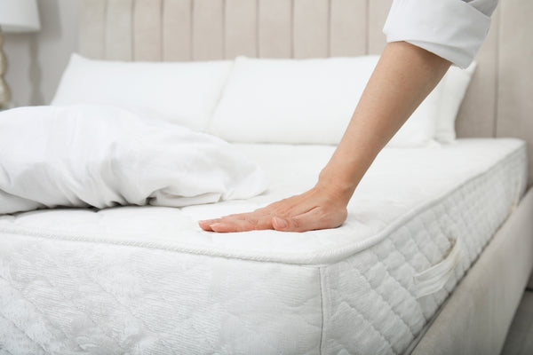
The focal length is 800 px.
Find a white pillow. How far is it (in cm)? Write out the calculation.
Location: (320, 101)
Edge pixels: (220, 99), (458, 105)
Size in the image = sqrt((458 - 220)^2 + (105 - 99)^2) = 238 px
True size ≈ 64.7 cm
Distance from the camera = focal length * true size / size in the image = 800 * 64.7 / 238 = 217.5 cm
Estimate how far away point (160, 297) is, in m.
0.96
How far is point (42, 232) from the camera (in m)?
1.04
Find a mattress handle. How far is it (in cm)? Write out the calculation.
Location: (437, 272)
Edge pixels: (416, 296), (462, 243)
Size in the image = sqrt((462 - 416)^2 + (296 - 243)^2) = 70 px
True size ≈ 10.4 cm
Distance from the camera = focal length * true size / size in the image = 800 * 10.4 / 70 = 118.9 cm
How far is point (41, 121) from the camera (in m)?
1.16
